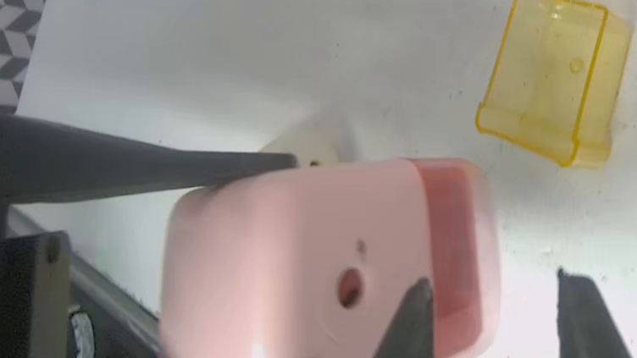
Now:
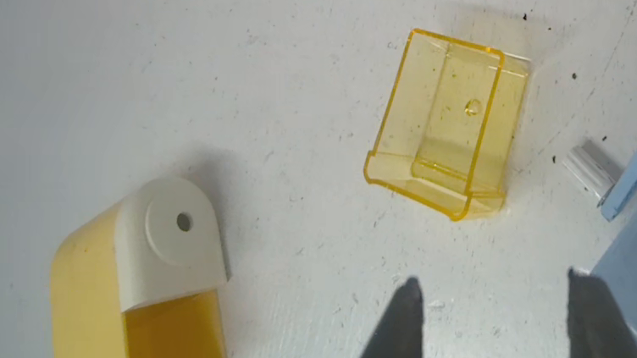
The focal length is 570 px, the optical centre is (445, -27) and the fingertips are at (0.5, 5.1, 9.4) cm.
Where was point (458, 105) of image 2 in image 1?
[563, 63]
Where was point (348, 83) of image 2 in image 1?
[457, 45]
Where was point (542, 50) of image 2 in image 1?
out of view
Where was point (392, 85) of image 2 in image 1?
[499, 45]
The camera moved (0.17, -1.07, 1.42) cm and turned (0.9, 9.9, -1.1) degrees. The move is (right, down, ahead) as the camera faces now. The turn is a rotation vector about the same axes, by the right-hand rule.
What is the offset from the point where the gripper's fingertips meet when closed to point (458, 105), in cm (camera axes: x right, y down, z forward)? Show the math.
In image 1: (563, 63)
Lens distortion: small
Without the rotation = (563, 63) rotated by (-0.9, -9.9, 1.1) degrees = (461, 72)
Parallax in y = 72 - 105 = -33 px
Pixels from centre = 72 - (-27) = 99 px
Depth = (focal length × move down - pixels from centre × move ahead) / parallax = (570 × (-1.07) - 99 × 1.42) / (-33) = (-609.9 - 140.58) / (-33) = -750.48 / (-33) = 22.7 cm
Right of the camera ≈ 0.5 cm
Down from the camera ≈ 4.9 cm
Offset = (right, down, depth) - fingertips = (0.5, 4.9, 22.7) - (0.5, 5.1, 9.4) = (0.0, -0.2, 13.3) cm
Between the fingers? no
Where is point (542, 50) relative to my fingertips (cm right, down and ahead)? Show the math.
In image 1: out of view, so can't triangulate
Estimated depth ≈ 22.8 cm
Right of the camera ≈ 3.9 cm
Down from the camera ≈ 2.8 cm
Offset = (right, down, depth) - fingertips = (3.9, 2.8, 22.8) - (0.5, 5.1, 9.4) = (3.4, -2.3, 13.4) cm
Between the fingers? no
